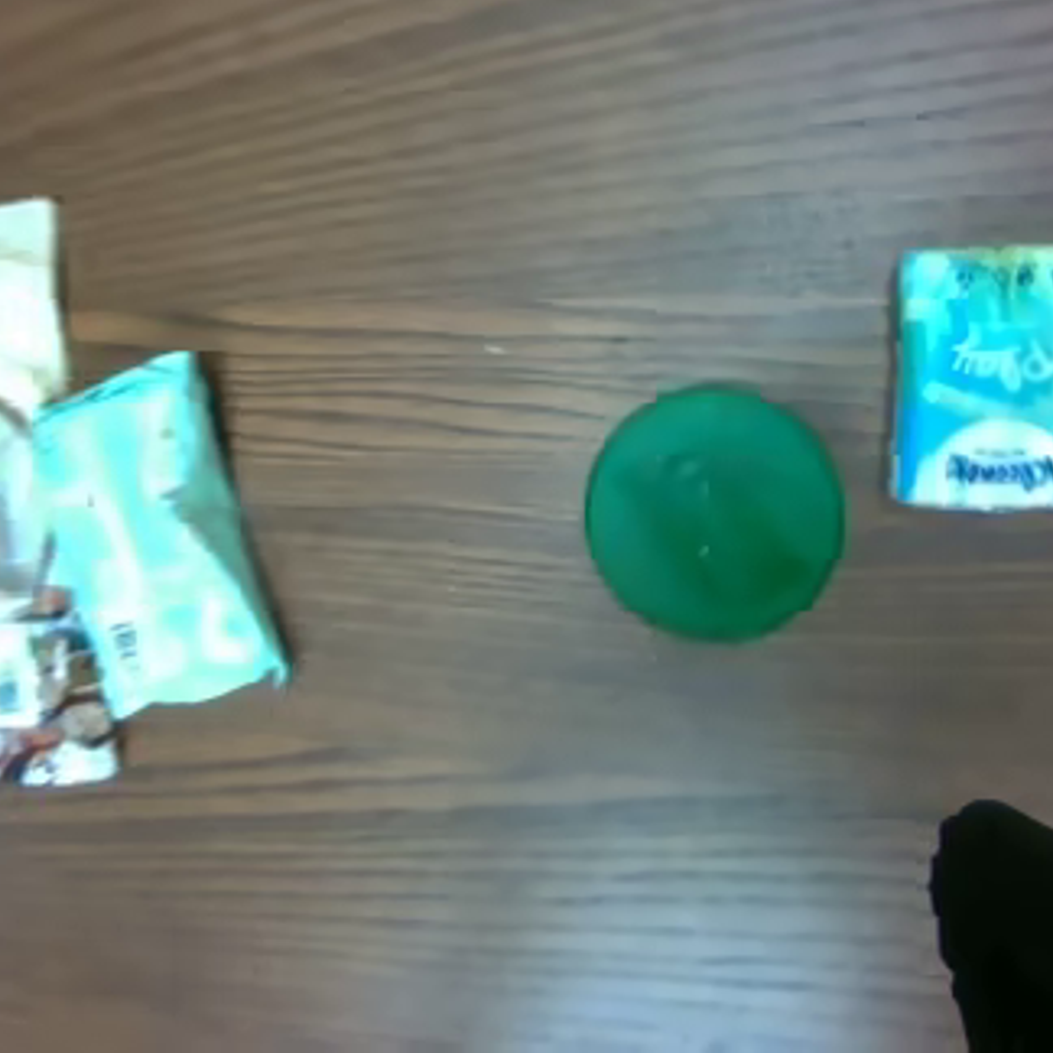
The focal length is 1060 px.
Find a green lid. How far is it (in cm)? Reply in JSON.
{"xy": [713, 489], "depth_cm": 26.2}
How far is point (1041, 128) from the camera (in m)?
0.310
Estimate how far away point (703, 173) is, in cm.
34.0
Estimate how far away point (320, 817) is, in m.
0.397
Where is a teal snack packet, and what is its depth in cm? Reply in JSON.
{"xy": [1002, 307], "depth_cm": 29.2}
